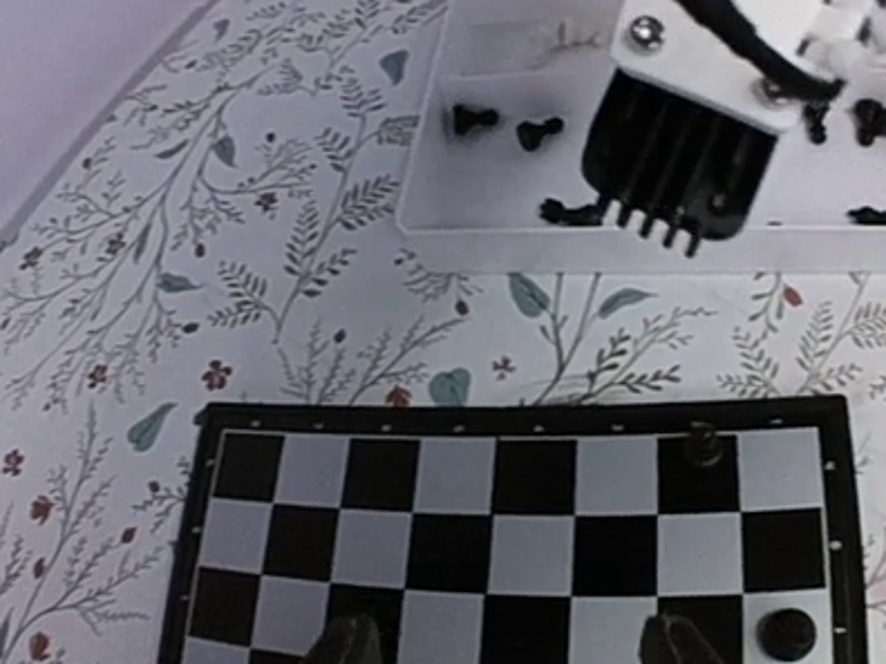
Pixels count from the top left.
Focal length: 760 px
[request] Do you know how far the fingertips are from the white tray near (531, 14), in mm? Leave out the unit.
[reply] 407
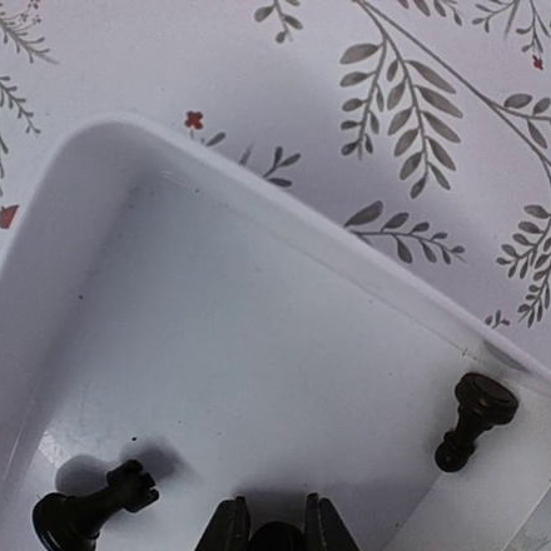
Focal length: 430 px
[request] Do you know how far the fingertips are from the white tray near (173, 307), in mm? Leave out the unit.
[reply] 55
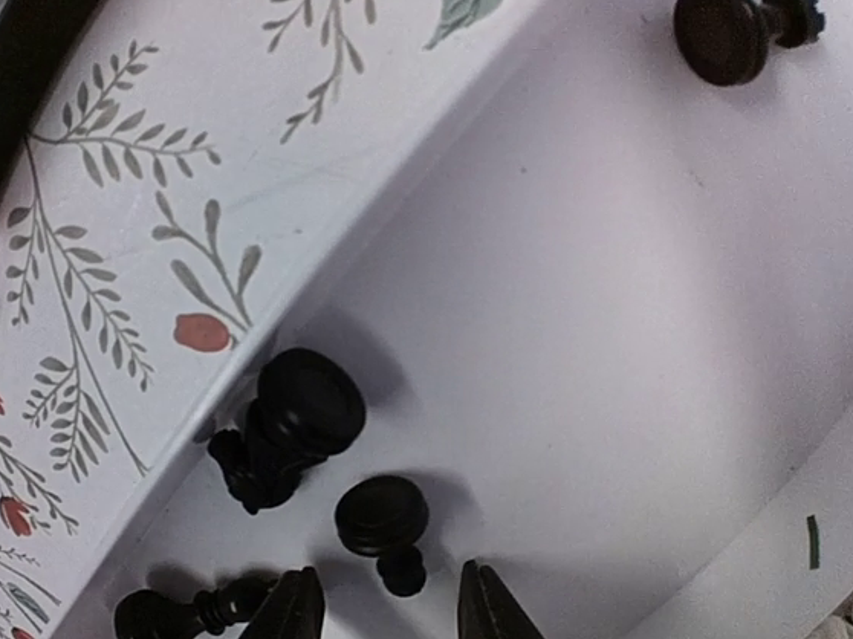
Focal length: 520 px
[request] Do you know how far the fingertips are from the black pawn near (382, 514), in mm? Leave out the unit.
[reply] 21
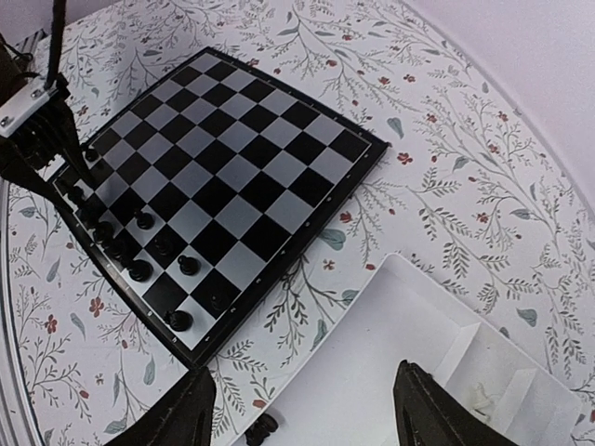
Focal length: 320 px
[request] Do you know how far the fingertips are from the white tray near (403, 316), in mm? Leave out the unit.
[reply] 191
